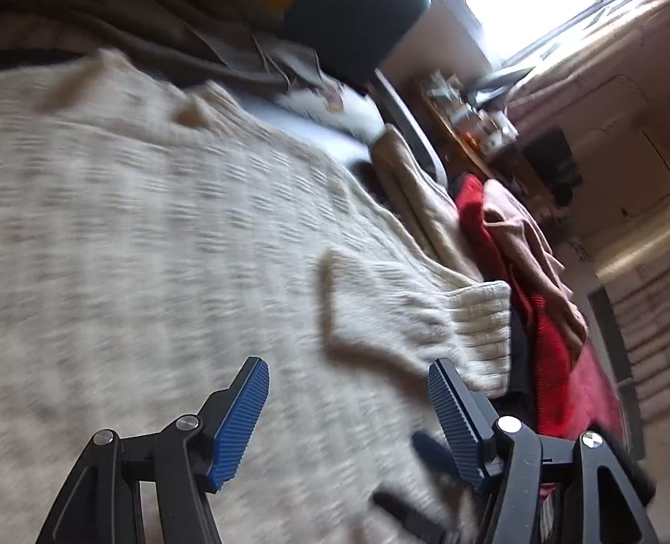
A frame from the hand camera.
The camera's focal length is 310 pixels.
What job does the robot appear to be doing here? It seems to be handling or folding a knitted garment.
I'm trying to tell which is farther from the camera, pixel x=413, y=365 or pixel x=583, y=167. The farther one is pixel x=583, y=167.
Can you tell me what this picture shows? A gripper with blue ridged pads hovers over a cream knitted garment spread out in a room, with red and pink fabric piled to the right and a cluttered surface near a window behind.
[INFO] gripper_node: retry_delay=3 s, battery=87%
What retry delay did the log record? 3 s
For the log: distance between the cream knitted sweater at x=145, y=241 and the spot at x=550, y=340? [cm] ~49.2 cm
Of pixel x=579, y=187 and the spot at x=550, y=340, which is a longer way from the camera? The more distant is pixel x=579, y=187.
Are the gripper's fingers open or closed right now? The blue-padded fingers are spread open with nothing held between them.
